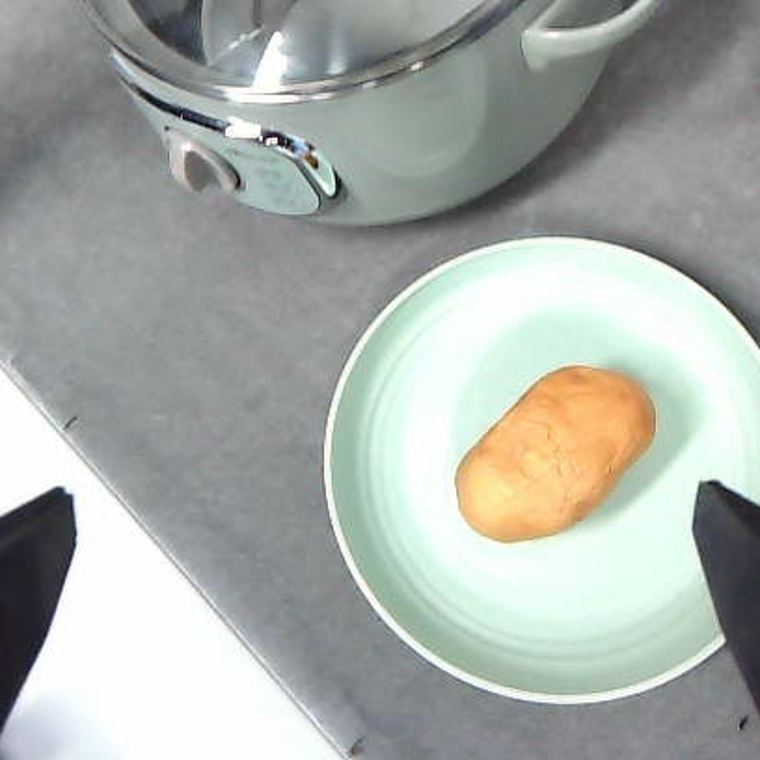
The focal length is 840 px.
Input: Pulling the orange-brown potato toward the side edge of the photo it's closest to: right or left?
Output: Right
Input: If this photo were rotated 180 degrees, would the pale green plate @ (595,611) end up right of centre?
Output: No
